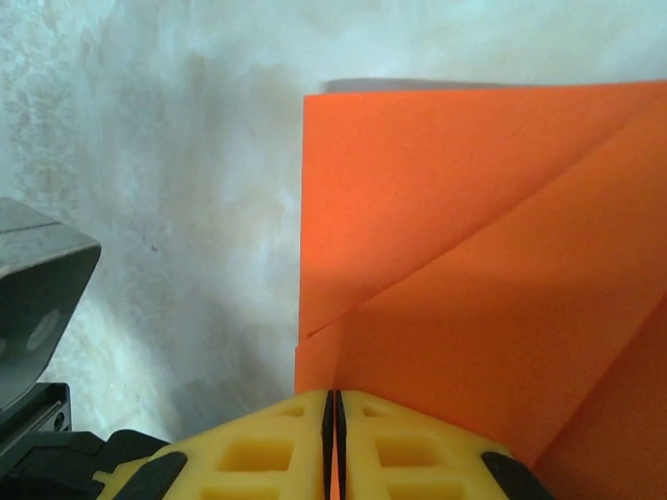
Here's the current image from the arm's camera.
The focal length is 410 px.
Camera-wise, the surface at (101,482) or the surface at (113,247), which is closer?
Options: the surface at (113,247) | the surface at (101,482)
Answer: the surface at (101,482)
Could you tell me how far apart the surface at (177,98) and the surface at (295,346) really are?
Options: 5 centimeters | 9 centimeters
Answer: 9 centimeters
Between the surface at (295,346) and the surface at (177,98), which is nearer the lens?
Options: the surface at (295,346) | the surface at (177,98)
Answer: the surface at (295,346)
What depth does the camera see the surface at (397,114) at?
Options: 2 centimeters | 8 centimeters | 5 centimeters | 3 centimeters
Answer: 8 centimeters
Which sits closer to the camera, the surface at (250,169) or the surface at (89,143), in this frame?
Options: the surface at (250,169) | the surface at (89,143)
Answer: the surface at (250,169)
